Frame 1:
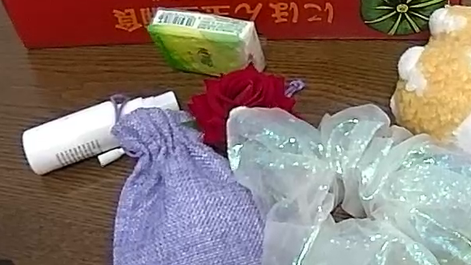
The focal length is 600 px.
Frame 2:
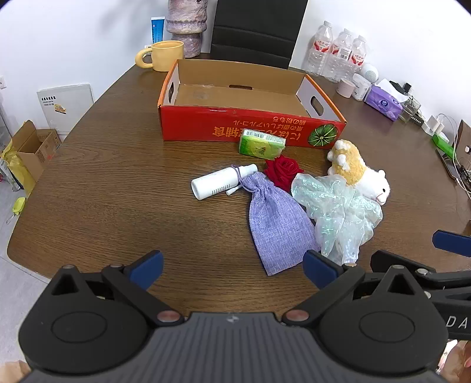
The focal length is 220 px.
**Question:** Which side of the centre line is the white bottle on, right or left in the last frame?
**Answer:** right

